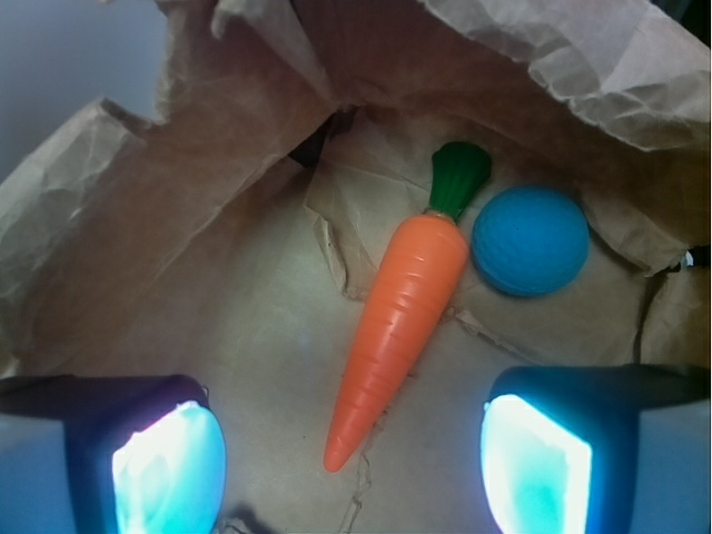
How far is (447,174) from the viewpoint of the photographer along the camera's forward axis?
0.141m

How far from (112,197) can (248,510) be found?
125 millimetres

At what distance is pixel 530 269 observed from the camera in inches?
5.07

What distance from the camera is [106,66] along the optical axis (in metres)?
0.186

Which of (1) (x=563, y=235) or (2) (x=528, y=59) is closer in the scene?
(2) (x=528, y=59)

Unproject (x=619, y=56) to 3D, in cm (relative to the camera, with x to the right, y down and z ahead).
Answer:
(5.1, -4.0, 6.1)

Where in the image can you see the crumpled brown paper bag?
(189, 256)

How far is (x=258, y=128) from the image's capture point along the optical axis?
0.090 metres

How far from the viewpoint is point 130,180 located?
0.250 ft

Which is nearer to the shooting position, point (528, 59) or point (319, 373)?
point (528, 59)

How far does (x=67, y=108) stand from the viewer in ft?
0.598

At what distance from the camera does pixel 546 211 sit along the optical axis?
0.412 feet

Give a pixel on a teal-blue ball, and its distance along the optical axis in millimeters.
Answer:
[531,240], 126 millimeters

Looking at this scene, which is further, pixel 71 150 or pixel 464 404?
pixel 464 404

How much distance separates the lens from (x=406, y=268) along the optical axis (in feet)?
0.428

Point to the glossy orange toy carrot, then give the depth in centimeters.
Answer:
(403, 324), 12.9 centimeters

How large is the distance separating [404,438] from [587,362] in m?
0.079

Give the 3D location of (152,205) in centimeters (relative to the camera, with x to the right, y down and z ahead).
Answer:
(-4.5, -1.6, 8.7)

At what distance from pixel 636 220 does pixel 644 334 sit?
46 mm

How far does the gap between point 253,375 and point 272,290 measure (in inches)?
1.38
